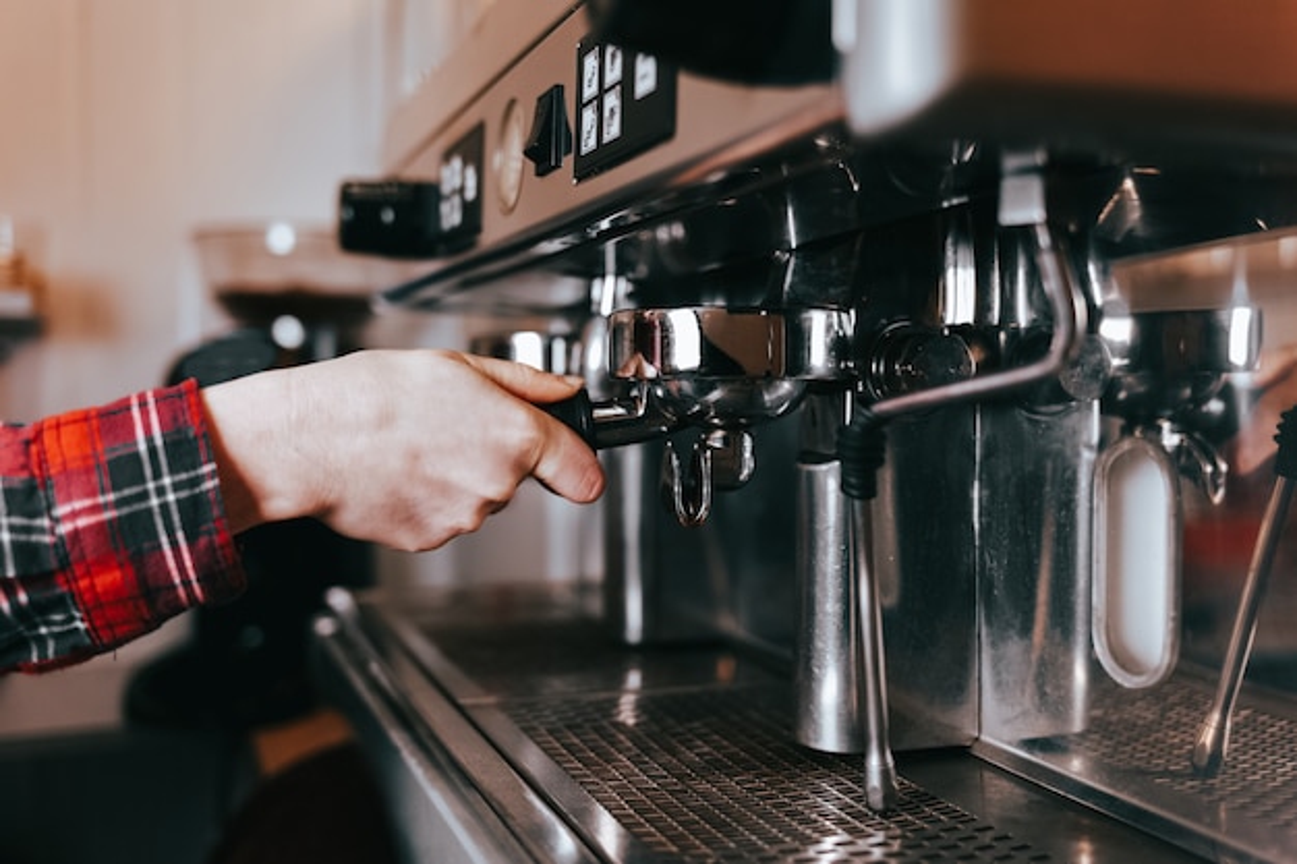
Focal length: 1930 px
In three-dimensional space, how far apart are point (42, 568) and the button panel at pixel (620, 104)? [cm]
28.3 centimetres
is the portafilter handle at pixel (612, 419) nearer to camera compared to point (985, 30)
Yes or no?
no
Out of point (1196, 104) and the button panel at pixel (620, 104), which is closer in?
point (1196, 104)
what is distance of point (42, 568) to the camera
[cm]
73.9 centimetres
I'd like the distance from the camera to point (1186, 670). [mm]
781 millimetres
